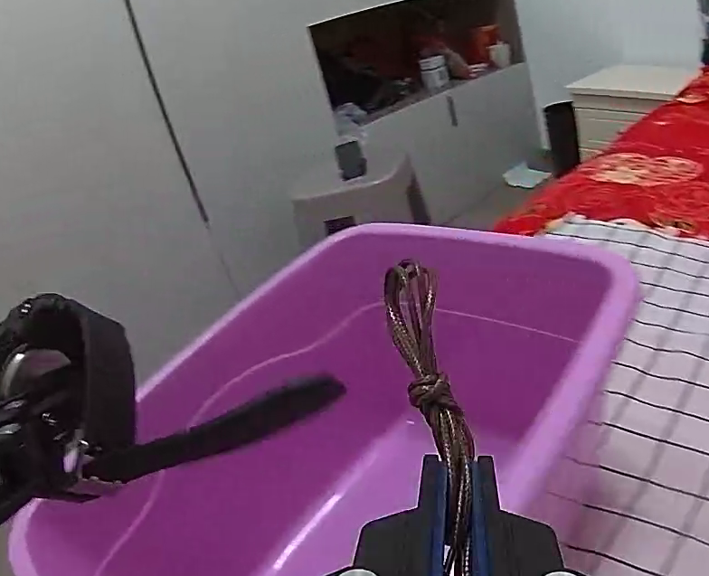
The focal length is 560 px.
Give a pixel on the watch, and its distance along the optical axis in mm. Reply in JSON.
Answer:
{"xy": [35, 383], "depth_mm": 165}

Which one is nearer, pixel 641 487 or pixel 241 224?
pixel 641 487

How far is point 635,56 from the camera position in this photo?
1.82 m

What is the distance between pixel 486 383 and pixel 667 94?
146.4 cm

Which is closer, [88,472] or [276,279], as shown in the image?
[88,472]

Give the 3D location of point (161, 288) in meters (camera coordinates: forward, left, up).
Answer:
(1.490, 0.541, 0.009)

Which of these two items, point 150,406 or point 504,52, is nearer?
point 150,406

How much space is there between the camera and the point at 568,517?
12.92 inches

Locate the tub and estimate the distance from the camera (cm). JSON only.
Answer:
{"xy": [569, 383], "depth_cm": 23.3}

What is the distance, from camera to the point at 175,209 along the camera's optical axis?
1.47 m

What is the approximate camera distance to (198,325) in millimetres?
1583

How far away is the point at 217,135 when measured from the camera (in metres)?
1.49

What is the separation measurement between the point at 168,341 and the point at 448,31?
5.763 ft

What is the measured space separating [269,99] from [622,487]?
4.781 feet

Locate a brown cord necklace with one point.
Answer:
(424,347)

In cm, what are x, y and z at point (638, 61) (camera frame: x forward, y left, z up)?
(181.8, -104.5, 90.8)

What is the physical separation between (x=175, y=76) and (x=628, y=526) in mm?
1443

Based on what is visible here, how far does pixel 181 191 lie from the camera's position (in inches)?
57.71

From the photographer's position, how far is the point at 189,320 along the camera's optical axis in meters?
1.56

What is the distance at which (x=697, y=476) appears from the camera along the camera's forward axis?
0.34 m
